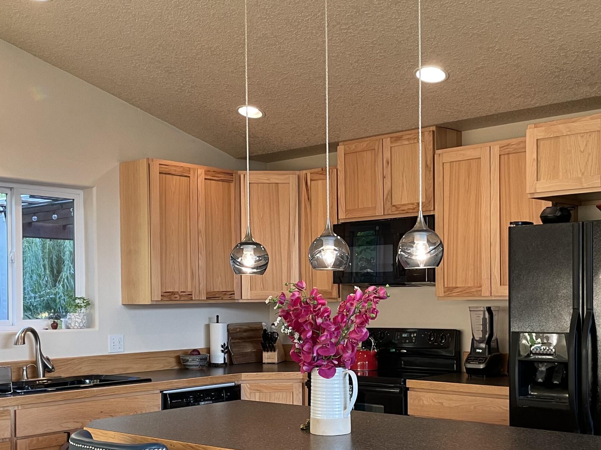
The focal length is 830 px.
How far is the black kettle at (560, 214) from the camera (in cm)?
418.0
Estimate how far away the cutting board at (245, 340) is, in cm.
616.6
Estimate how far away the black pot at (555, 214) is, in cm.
418.0
